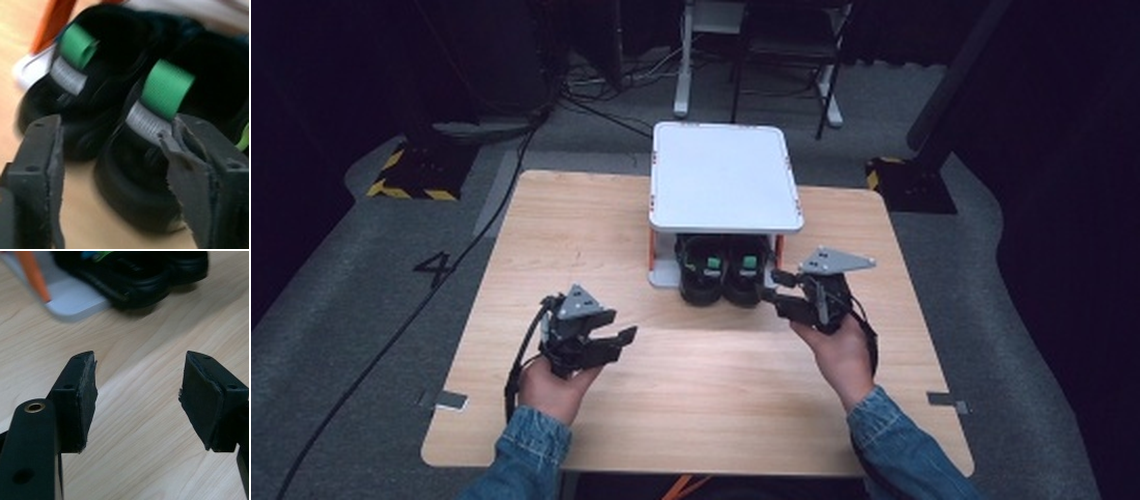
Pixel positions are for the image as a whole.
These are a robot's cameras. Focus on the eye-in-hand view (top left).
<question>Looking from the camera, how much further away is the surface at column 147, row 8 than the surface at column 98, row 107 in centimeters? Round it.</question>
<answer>My estimate is 15 cm.</answer>
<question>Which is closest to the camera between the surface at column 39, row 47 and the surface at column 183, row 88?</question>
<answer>Going with the surface at column 183, row 88.</answer>
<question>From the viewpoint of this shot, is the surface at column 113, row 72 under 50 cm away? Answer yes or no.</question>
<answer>yes</answer>
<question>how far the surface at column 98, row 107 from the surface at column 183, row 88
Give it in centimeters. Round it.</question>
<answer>I'd say 6 cm.</answer>
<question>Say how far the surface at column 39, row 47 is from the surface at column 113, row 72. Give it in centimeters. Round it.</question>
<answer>Looks like 12 cm.</answer>
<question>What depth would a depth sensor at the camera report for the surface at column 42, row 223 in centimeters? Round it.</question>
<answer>That's 7 cm.</answer>
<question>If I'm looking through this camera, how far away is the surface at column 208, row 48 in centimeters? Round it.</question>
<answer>Depth: 21 cm.</answer>
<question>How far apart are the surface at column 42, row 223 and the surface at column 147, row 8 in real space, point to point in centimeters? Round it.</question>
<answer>Around 34 cm, point to point.</answer>
